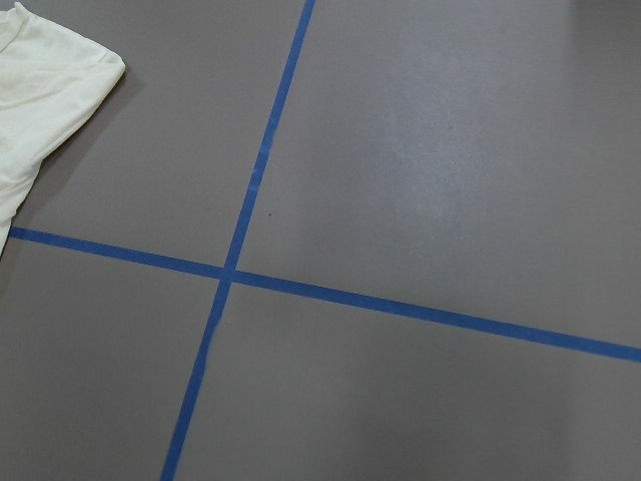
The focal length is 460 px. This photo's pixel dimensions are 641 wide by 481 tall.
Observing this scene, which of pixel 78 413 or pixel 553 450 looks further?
pixel 78 413

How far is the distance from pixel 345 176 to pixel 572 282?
0.640 feet

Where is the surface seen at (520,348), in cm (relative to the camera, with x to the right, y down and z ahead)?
(14.5, 8.0, 33.7)

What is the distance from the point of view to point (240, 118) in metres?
0.422

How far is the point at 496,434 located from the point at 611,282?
14.4 cm

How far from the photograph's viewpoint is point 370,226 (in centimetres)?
37.7

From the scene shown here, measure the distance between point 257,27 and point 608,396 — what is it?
1.423 feet

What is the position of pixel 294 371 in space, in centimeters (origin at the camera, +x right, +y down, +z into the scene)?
(-2.0, 9.8, 34.4)

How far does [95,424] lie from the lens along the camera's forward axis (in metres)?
0.343

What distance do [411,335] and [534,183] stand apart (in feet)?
0.531

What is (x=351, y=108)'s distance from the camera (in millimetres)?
416

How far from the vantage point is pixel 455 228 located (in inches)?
14.61

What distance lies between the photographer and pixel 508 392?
32.8 centimetres

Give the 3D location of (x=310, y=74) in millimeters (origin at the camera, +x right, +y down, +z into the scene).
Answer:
(-10, -153, 432)

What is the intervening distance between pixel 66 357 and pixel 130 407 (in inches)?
2.68

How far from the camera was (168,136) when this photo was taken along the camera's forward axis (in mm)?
422

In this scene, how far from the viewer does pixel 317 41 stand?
44.4 centimetres

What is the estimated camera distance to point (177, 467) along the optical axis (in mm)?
328

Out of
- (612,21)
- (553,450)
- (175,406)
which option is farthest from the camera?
(612,21)

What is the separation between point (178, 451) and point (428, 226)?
25.2 cm

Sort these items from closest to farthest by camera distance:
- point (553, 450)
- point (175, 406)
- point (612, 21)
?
point (553, 450), point (175, 406), point (612, 21)

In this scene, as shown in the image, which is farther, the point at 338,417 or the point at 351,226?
the point at 351,226
